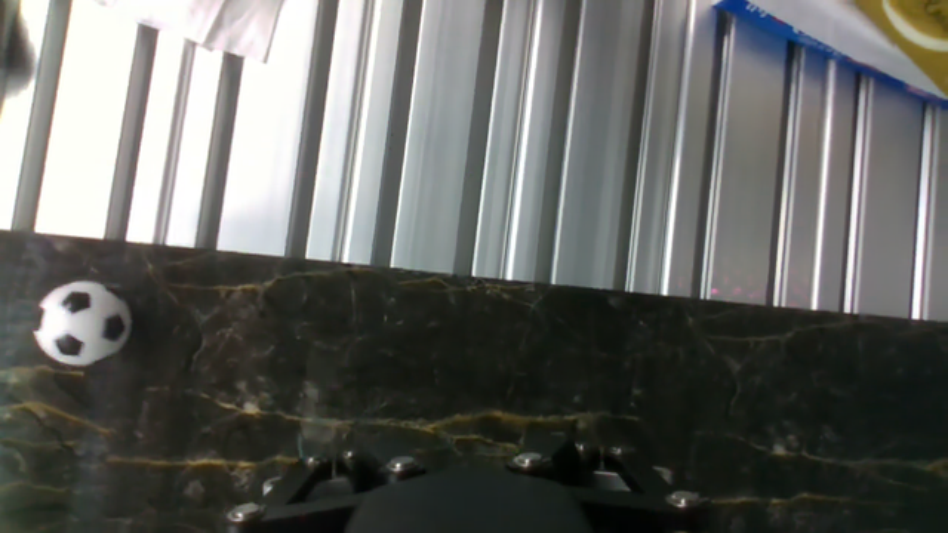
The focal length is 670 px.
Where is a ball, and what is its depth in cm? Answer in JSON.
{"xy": [82, 322], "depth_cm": 27.0}
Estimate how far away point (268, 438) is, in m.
0.307
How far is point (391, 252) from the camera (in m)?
0.321
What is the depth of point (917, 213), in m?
0.355
